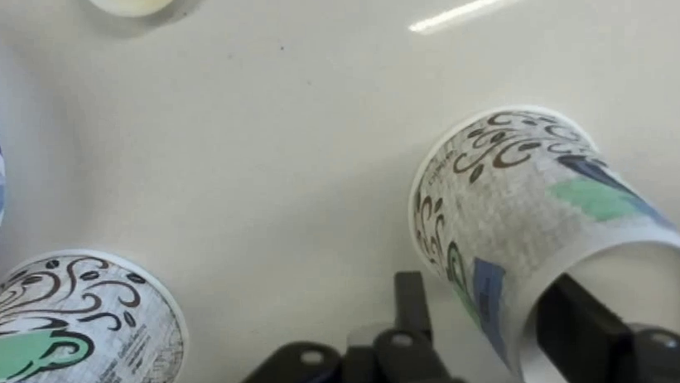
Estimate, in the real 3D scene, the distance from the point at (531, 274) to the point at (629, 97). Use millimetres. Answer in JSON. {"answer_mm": 135}
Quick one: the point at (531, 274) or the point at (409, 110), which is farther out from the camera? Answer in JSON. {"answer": "point at (409, 110)"}
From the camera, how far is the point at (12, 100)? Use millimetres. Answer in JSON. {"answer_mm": 249}
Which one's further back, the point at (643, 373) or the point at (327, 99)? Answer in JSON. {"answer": "point at (327, 99)"}
